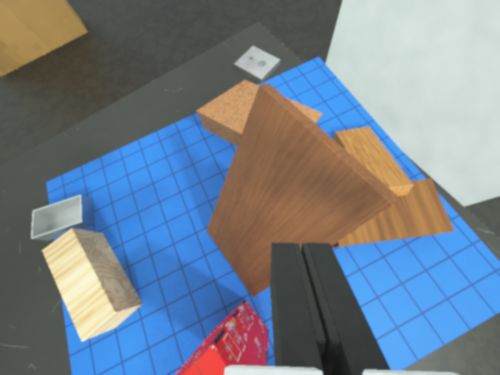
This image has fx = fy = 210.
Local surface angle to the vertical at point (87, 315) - 90°
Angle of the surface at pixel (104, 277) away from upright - 0°
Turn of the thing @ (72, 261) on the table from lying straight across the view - 49°
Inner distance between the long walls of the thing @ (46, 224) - 4.0 cm
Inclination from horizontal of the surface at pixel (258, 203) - 60°
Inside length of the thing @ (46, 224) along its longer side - 7.1 cm
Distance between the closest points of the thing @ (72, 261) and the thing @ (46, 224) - 2.1 cm
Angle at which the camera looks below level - 70°
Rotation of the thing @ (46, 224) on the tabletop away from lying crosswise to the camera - 18°
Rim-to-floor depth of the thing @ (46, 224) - 2.2 cm
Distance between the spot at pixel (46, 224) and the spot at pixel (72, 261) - 13.0 cm
